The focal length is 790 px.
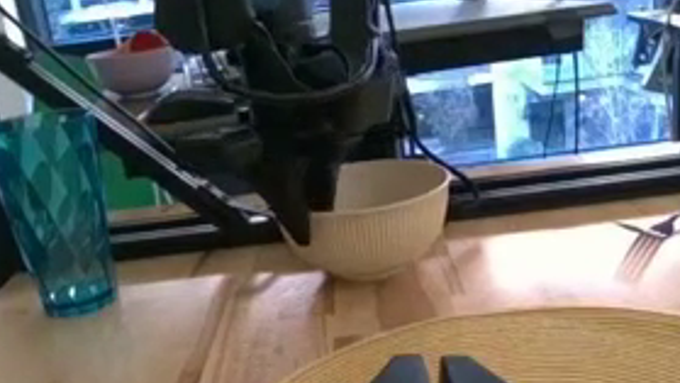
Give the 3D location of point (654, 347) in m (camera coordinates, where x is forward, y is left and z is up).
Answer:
(0.476, -0.194, -0.096)

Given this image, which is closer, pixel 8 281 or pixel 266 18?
pixel 266 18

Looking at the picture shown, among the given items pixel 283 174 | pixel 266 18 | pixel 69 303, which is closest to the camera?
pixel 266 18

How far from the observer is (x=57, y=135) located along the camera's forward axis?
2.050ft

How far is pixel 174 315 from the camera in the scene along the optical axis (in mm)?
623

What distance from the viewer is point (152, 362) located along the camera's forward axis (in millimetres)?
551

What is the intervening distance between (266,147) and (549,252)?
0.261m

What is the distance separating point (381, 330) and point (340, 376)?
0.227ft

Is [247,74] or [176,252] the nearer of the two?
[247,74]

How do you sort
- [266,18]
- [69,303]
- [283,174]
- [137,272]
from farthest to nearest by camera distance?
[137,272]
[69,303]
[283,174]
[266,18]

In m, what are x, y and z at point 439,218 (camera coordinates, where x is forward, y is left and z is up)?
(0.639, -0.081, -0.022)

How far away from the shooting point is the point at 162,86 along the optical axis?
52.24 inches

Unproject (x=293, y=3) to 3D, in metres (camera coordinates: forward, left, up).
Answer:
(0.535, 0.030, 0.123)

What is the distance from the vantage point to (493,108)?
11.201ft

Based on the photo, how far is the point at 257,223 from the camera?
30.28 inches

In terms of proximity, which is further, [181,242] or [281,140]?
[181,242]

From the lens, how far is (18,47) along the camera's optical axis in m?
0.724

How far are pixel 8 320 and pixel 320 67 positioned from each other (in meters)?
0.348

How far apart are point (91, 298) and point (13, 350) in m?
0.077

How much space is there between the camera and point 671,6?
2.656 meters

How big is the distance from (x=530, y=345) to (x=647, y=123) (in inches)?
119.86

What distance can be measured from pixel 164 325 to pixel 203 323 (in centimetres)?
3.1

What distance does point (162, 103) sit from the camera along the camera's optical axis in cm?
111.1
